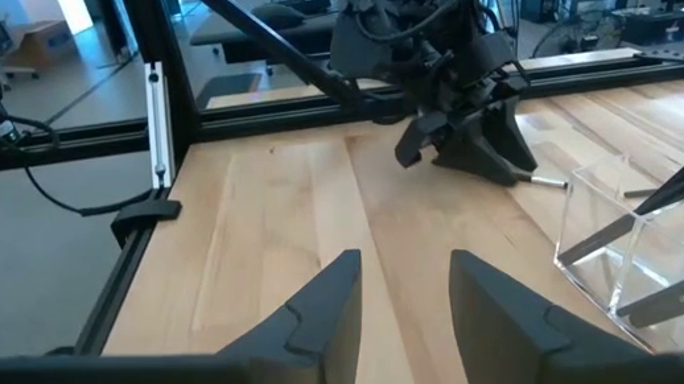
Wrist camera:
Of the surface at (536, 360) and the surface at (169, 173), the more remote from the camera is the surface at (169, 173).
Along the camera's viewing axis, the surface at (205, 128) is 56.1 cm out.
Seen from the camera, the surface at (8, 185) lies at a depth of 237.0 cm.
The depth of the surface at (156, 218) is 41.8 cm.
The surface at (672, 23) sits 333.1 cm from the camera.
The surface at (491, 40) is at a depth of 38.6 cm.
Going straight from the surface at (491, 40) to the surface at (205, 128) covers 36.1 cm.
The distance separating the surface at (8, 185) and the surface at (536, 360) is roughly 291.7 cm.
